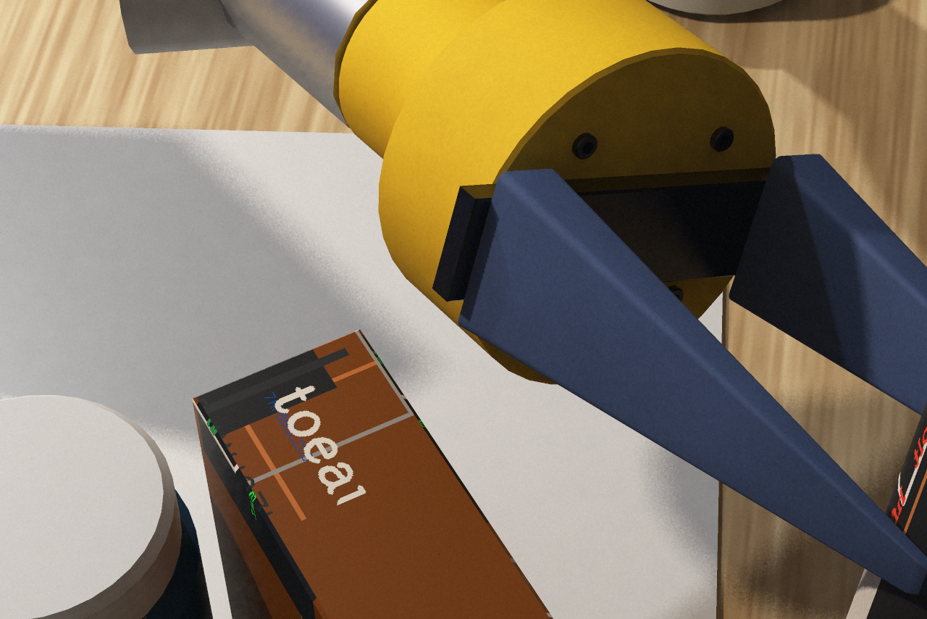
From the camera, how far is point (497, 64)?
50.2 cm.
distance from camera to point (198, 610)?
53.4 cm.
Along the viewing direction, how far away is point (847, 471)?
70.8 cm.
